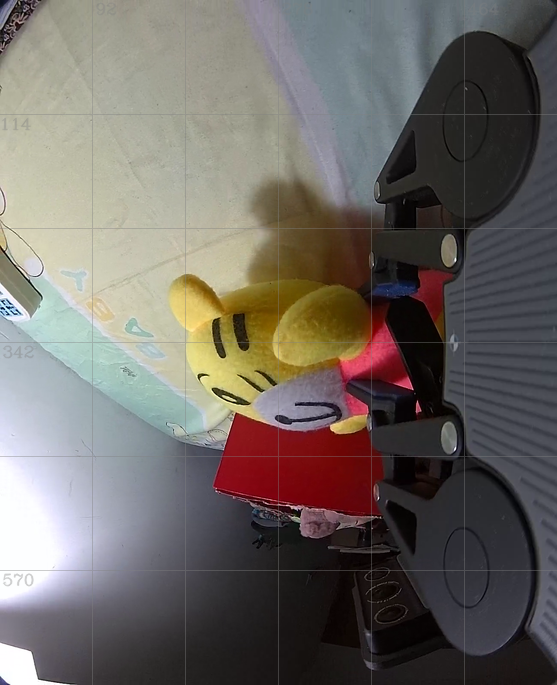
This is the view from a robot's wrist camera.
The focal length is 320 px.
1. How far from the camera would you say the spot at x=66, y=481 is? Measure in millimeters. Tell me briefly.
Its depth is about 494 millimeters.
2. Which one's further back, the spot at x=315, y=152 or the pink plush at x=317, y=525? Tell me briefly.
The pink plush at x=317, y=525 is deeper.
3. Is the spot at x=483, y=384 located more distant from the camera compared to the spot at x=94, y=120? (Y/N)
N
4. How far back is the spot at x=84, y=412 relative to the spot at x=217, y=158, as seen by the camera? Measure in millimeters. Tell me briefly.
About 413 millimeters further away.
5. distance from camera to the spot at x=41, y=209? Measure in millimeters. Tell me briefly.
The camera is 195 millimeters from the spot at x=41, y=209.
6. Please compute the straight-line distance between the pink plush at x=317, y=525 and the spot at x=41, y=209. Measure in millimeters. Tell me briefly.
It comes to 488 millimeters.
